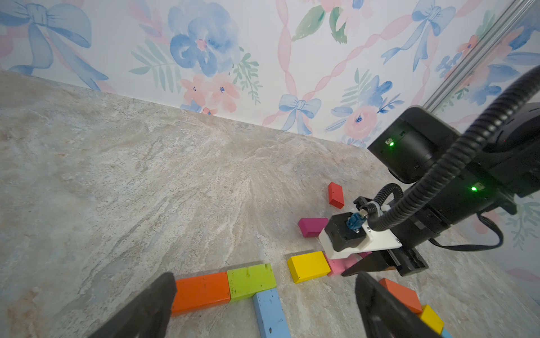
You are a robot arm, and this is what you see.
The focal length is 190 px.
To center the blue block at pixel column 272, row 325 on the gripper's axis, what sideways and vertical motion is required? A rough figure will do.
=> 7 mm right / 141 mm down
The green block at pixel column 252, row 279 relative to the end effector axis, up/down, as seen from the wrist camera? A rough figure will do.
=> 123 mm down
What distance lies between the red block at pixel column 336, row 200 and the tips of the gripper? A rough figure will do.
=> 336 mm
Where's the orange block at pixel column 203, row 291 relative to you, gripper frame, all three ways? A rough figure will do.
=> 67 mm left / 110 mm down / 64 mm forward
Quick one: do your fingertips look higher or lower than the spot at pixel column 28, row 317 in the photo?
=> higher
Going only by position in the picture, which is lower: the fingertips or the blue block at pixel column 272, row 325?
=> the blue block at pixel column 272, row 325
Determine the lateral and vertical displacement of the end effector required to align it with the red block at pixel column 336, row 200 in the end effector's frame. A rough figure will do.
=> 148 mm right / 141 mm down
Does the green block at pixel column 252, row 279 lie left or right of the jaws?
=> left
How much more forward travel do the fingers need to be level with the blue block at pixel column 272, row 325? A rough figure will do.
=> 49 mm
